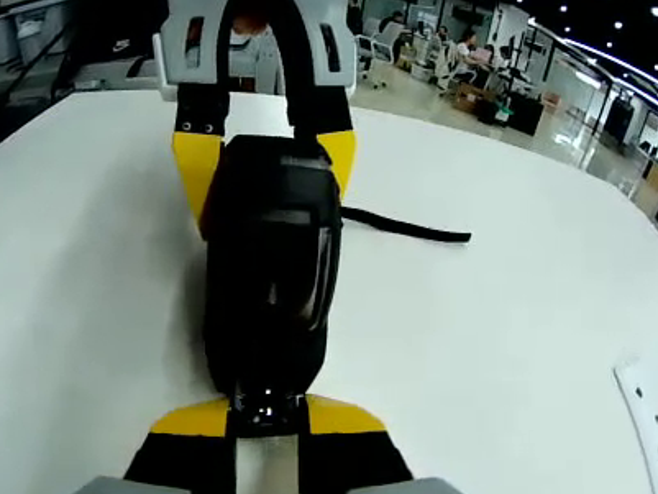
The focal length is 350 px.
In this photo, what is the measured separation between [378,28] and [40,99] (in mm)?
4565

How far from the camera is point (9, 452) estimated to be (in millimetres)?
75

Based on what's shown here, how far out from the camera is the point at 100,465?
9.1cm

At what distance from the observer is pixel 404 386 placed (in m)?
0.15

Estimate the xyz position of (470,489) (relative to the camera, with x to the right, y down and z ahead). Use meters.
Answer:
(0.068, 0.106, 0.117)

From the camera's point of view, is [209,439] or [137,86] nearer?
[209,439]

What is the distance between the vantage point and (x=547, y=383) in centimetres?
17.1

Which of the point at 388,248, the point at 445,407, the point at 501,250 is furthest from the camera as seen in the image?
the point at 501,250

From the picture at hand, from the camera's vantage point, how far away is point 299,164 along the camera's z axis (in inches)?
4.57

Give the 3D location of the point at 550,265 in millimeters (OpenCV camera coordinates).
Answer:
(206, 18, 273)

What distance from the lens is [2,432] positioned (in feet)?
0.26

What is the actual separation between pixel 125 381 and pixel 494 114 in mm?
4921

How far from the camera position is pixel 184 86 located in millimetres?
125

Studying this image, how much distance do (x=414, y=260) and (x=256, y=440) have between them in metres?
0.15

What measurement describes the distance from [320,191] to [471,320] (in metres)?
0.14

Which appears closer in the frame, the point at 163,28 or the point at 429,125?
the point at 163,28

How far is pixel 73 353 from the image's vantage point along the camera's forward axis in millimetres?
121

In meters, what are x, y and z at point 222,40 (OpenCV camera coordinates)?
(-0.044, -0.091, 0.128)

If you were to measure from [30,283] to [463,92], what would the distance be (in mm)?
4899

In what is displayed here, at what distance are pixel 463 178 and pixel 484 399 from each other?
10.67 inches

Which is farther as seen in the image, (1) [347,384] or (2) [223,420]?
(1) [347,384]

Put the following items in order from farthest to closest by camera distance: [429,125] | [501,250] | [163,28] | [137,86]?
[137,86] → [429,125] → [501,250] → [163,28]

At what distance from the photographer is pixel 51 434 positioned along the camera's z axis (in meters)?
0.09
